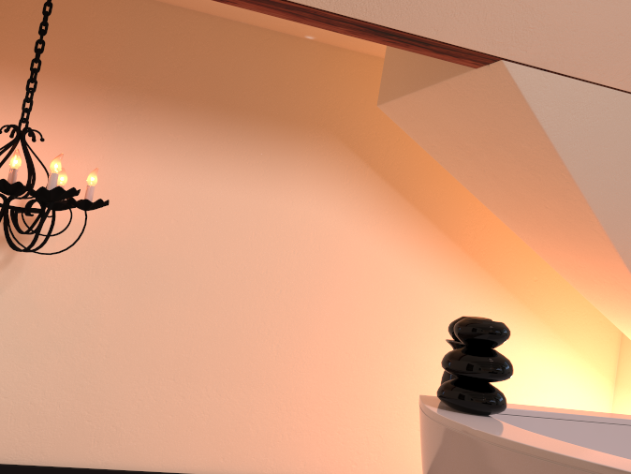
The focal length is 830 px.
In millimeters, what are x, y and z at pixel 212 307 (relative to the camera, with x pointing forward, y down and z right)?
(3307, 281, -408)

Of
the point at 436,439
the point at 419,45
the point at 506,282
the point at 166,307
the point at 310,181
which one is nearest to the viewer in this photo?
the point at 436,439

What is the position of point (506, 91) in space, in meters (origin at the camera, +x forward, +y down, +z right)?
(2.35, -0.41, 0.54)

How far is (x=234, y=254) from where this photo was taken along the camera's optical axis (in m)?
3.34

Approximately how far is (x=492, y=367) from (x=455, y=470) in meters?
0.24

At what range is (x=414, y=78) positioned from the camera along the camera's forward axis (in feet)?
8.94

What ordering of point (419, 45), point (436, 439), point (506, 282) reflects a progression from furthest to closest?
1. point (506, 282)
2. point (419, 45)
3. point (436, 439)

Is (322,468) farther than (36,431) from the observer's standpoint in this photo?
Yes

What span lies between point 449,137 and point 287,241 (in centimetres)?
90

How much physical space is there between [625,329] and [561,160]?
1116mm

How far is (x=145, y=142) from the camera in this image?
3.22m

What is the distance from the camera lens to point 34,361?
3.07 m

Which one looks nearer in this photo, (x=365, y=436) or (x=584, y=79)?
(x=584, y=79)

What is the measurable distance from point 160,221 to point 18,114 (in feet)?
2.14

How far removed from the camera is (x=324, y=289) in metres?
3.47

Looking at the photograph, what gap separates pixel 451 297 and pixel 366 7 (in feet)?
6.23

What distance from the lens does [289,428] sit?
343 cm

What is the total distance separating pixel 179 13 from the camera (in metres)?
3.30

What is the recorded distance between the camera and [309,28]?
11.0ft

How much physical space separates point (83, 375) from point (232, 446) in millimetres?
663

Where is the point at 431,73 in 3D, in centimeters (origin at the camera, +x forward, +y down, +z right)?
(261, -52, 37)

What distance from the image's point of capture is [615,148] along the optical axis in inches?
98.1

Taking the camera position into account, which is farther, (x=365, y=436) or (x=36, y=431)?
(x=365, y=436)
